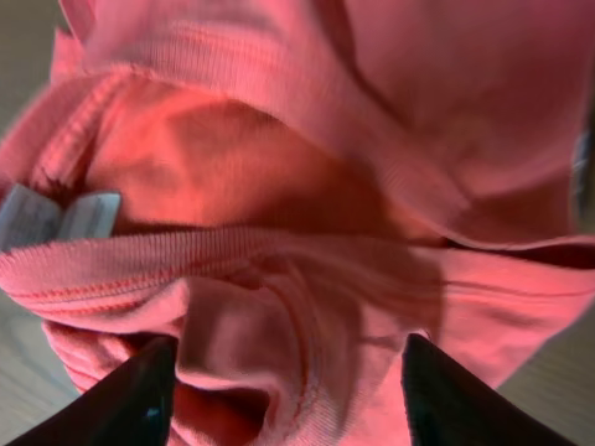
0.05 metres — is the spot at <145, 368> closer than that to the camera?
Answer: No
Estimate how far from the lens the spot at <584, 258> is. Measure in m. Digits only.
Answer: 0.139
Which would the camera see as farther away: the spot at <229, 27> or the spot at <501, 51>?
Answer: spot at <501, 51>
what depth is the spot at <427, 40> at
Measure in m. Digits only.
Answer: 0.155
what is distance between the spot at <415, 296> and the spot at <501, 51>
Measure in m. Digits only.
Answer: 0.105
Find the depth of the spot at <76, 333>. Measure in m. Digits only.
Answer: 0.126
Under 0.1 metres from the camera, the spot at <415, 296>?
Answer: No
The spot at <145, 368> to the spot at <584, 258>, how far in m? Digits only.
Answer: 0.142
